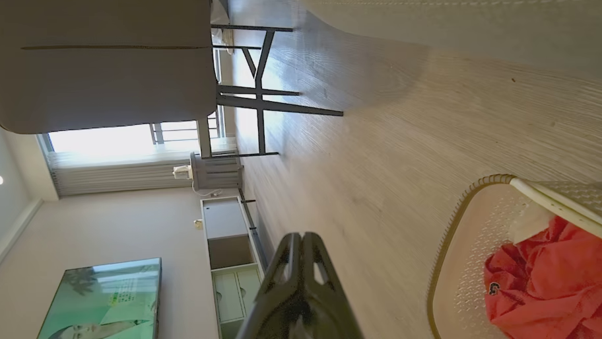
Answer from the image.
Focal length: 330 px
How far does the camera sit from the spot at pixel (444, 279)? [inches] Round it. 18
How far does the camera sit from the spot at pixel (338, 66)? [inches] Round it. 44
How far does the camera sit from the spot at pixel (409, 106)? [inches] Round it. 30
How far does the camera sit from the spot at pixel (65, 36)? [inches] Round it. 29
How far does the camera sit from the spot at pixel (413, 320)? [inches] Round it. 32
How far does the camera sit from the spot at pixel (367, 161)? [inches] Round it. 39
